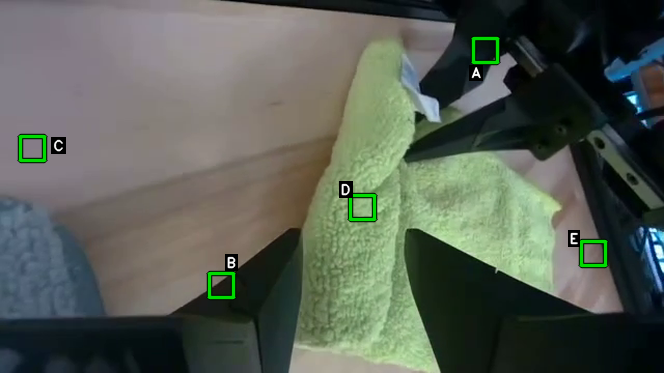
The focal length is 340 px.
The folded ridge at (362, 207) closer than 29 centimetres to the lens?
Yes.
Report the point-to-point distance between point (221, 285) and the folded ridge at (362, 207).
Approx. 7.8 centimetres.
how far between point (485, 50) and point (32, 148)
Approx. 20.3 centimetres.
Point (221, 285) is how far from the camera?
Approx. 6.8 centimetres.
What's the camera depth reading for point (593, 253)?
Approx. 33.6 centimetres.
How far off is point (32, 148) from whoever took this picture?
Approx. 8.8 centimetres.
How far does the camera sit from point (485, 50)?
Approx. 18.5 centimetres.
